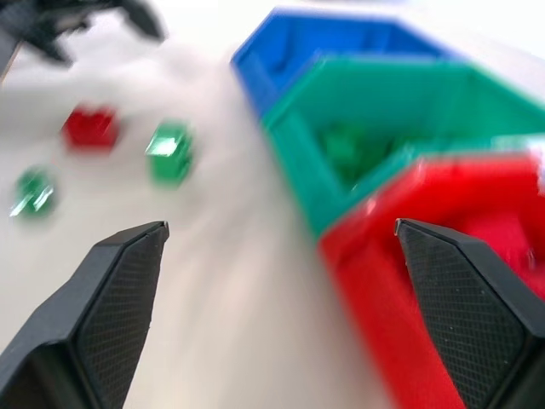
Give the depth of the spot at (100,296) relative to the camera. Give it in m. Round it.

0.06 m.

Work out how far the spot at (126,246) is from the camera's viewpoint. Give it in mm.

75 mm.

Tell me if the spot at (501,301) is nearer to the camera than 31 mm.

No.

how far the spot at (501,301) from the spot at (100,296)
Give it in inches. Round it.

3 in.

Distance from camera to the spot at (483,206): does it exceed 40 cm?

No.

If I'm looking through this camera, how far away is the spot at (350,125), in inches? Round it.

10 in.

